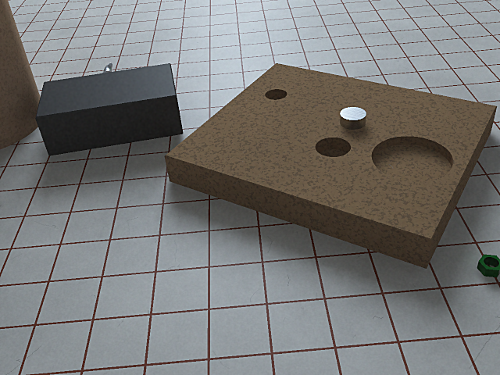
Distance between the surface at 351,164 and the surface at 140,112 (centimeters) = 14.3 centimeters
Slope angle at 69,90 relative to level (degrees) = 0°
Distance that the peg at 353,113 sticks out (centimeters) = 0.7 centimeters
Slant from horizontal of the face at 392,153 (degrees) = 0°
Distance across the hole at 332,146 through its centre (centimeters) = 2.0 centimeters
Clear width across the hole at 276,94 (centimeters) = 1.5 centimeters
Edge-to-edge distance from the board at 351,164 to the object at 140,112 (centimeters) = 2.4 centimeters
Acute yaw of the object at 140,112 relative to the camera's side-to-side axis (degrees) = 11°
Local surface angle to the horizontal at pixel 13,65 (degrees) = 89°
